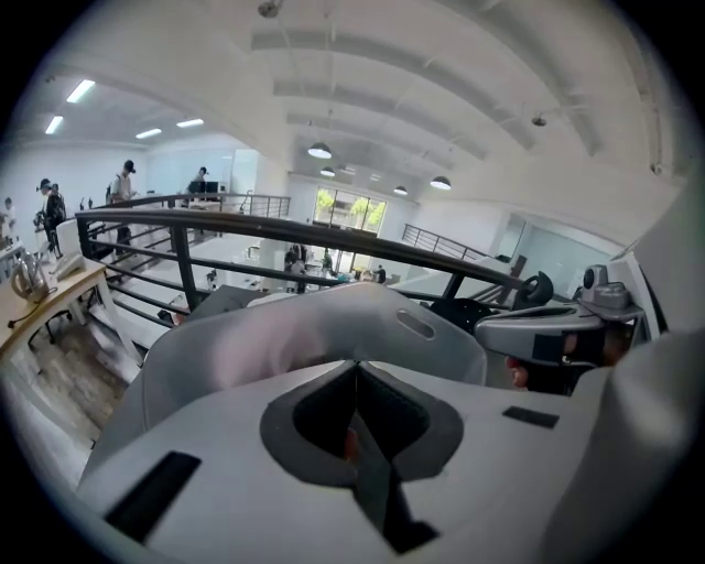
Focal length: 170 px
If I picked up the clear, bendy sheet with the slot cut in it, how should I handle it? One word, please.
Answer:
Gently
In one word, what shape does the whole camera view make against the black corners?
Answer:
Round
What distance separates the surface at (288, 277) from the camera? In mm, please.
Answer:
approximately 712mm
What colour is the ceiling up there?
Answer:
The ceiling is white.
